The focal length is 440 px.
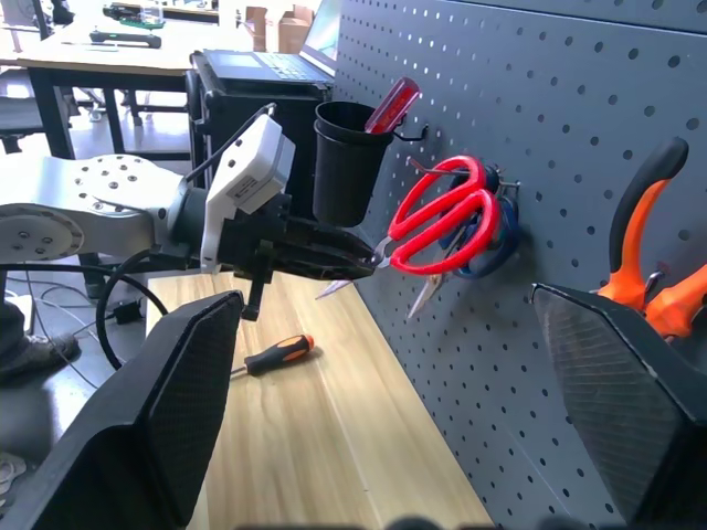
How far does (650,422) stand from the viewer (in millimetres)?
66

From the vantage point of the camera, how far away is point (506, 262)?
1.069 ft

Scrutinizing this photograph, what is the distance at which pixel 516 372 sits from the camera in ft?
1.082

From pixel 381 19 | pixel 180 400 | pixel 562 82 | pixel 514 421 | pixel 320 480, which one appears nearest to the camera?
pixel 180 400

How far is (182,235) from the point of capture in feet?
0.920

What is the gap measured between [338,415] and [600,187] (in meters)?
0.332

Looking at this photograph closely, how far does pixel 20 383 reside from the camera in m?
1.140

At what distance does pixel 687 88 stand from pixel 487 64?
15.7 cm

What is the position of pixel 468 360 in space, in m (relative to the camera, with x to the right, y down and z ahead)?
(0.108, 0.085, 0.389)

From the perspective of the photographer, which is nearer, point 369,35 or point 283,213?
point 283,213

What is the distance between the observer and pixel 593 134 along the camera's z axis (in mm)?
250

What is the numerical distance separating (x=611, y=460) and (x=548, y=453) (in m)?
0.272

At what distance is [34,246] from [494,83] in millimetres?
336

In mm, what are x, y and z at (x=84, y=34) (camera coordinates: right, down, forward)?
(-858, -753, 1397)

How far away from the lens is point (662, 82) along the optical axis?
212 mm

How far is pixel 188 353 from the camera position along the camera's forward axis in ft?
0.243

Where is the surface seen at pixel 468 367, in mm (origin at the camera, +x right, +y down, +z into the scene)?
(108, 91, 390)

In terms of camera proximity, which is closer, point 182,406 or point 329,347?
point 182,406

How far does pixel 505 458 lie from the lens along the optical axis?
1.169ft

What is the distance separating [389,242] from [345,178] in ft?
0.428

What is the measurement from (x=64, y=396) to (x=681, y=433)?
4.485 feet

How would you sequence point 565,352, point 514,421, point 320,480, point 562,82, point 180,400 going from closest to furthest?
point 180,400
point 565,352
point 562,82
point 514,421
point 320,480

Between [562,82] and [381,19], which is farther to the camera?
[381,19]
